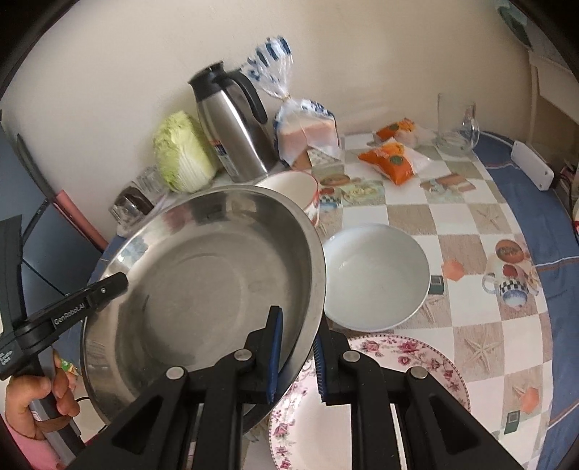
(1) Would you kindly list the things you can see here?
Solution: There is a large metal bowl, white bowls, a plate with a red patterned rim, a steel flask, a cabbage, a clear plastic bag, orange packets, a glass mug, a white power strip and a hand.
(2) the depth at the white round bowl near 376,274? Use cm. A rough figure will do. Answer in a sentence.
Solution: I'd say 22 centimetres.
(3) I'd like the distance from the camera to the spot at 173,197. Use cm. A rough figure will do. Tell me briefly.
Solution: Around 58 centimetres.
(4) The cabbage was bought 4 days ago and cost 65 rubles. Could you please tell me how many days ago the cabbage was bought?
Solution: 4 days ago.
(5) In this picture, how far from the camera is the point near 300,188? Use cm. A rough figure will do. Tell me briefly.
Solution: About 32 centimetres from the camera.
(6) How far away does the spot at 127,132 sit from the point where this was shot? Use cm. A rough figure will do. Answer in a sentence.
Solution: Its depth is about 53 centimetres.
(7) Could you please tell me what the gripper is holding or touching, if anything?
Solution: The large metal bowl, it appears.
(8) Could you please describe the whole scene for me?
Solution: This is a view over a kitchen table with a checked, seashell-patterned cover, set against a pale wall. A large metal bowl is in front, with white dishes, a steel flask, a cabbage and some packaged food around it. Black gripper parts reach in from the bottom and left, and a hand is visible at the lower left.
